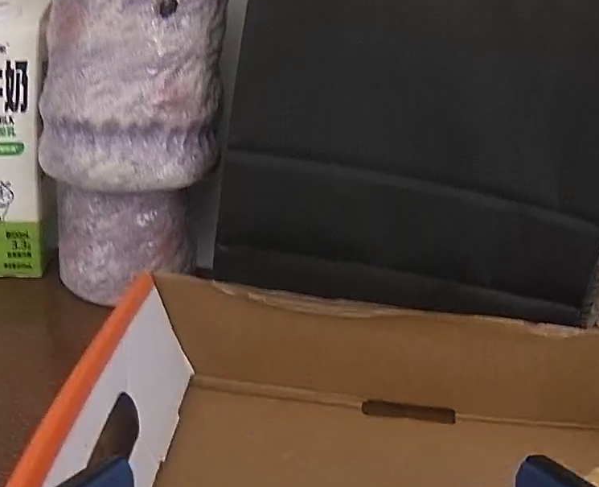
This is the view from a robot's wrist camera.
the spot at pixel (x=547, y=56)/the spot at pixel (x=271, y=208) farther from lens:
spot at pixel (x=271, y=208)
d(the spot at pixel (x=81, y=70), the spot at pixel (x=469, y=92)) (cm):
24
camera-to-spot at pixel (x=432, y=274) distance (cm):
39
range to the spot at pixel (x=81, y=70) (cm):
35
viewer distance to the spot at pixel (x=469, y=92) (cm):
35
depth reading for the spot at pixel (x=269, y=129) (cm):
37
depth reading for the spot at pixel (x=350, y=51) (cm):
35
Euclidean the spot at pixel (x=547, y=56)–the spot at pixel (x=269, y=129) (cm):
18
